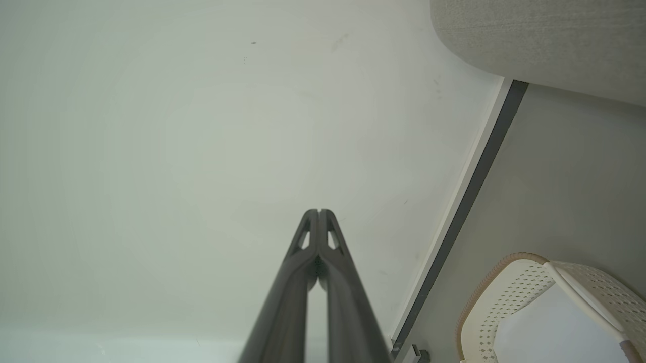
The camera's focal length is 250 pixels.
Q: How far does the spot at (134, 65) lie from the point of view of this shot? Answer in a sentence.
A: In this image, the depth of the spot at (134, 65) is roughly 0.466 metres.
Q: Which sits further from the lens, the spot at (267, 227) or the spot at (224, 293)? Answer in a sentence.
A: Between the spot at (224, 293) and the spot at (267, 227), the more distant from the lens is the spot at (224, 293).
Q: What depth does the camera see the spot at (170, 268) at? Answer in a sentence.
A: The depth of the spot at (170, 268) is 0.748 metres.
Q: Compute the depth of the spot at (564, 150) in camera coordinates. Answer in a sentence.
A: Judging by eye, the spot at (564, 150) is 0.445 metres from the camera.
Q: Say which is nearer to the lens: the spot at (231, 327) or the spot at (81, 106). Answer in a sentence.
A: Between the spot at (231, 327) and the spot at (81, 106), the one more in the foreground is the spot at (81, 106).
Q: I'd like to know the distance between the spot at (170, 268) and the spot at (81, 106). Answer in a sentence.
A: As the crow flies, the spot at (170, 268) to the spot at (81, 106) is 0.486 metres.
